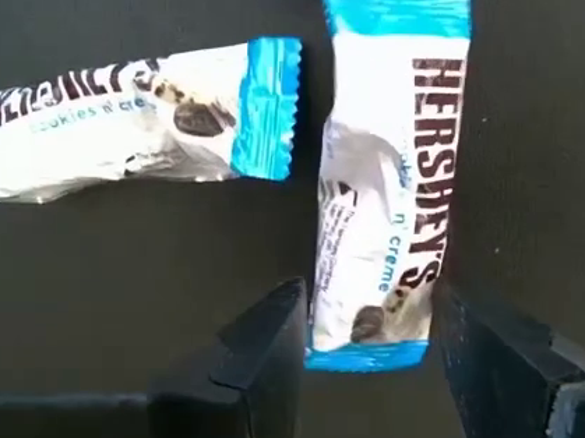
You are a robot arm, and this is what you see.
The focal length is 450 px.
Q: How far off is the point at (401,175) from the point at (52,127)?
A: 149 mm
B: 260 mm
C: 453 mm
D: 86 mm
A: D
Q: The point at (372,50) is it farther from camera than the point at (110,136)?
A: Yes
B: No
A: B
Q: Which object, the point at (401,175) or the point at (52,127), has more distance to the camera?
A: the point at (401,175)
B: the point at (52,127)
A: B
